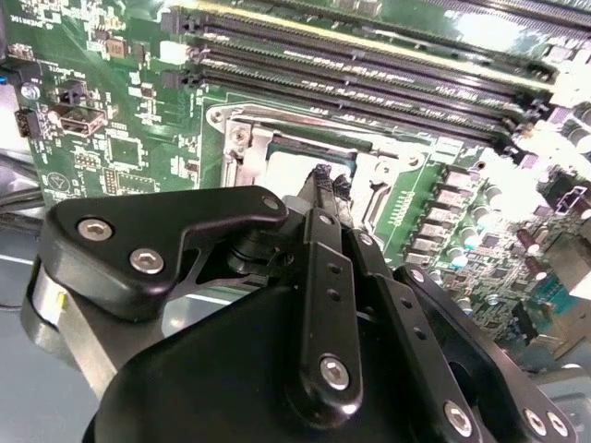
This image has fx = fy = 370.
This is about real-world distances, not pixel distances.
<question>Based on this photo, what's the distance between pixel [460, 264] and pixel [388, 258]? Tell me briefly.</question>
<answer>About 0.038 m apart.</answer>
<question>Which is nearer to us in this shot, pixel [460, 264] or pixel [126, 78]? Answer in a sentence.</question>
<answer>Pixel [126, 78] is the nearer one.</answer>
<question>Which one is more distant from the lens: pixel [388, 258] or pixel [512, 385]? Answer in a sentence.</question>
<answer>Pixel [388, 258] is more distant.</answer>
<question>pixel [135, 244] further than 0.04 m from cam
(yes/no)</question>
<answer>yes</answer>
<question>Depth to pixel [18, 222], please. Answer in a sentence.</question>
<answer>That's 0.241 m.</answer>
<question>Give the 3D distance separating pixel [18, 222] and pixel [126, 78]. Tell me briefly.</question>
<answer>About 0.149 m apart.</answer>
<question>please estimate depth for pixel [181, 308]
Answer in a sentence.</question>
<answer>Pixel [181, 308] sits about 0.226 m away.</answer>
